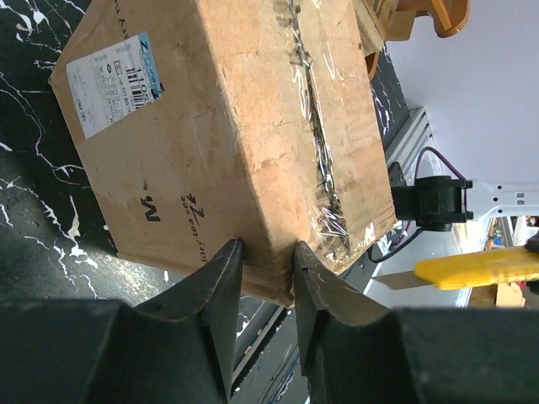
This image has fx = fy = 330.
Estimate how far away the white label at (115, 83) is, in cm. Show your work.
Real span ≈ 3.4 cm
Edges: (101, 50), (128, 113)
Span in the image = sqrt((128 - 101)^2 + (113 - 50)^2) = 69 px
Depth = focal length * real span / span in the image = 330 * 3.4 / 69 = 16.3 cm
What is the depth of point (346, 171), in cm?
16.8
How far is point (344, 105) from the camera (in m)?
0.167
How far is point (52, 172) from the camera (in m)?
0.263
